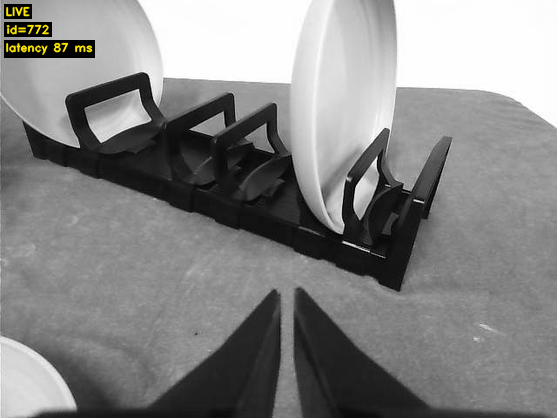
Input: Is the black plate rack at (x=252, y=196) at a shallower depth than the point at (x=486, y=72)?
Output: yes
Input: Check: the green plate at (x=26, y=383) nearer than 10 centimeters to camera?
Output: no
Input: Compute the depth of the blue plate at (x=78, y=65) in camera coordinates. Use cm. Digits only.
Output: 42.4
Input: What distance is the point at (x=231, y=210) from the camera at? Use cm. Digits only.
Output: 33.7
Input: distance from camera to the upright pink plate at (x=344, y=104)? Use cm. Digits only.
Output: 34.7
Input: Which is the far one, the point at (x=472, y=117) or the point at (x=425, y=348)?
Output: point at (x=472, y=117)
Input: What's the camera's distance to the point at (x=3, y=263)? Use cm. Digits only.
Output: 29.3
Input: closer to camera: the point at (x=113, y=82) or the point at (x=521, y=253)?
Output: point at (x=521, y=253)
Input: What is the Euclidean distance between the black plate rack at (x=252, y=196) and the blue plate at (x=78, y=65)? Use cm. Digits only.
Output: 24.8
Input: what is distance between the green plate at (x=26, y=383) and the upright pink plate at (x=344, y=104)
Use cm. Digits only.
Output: 29.6
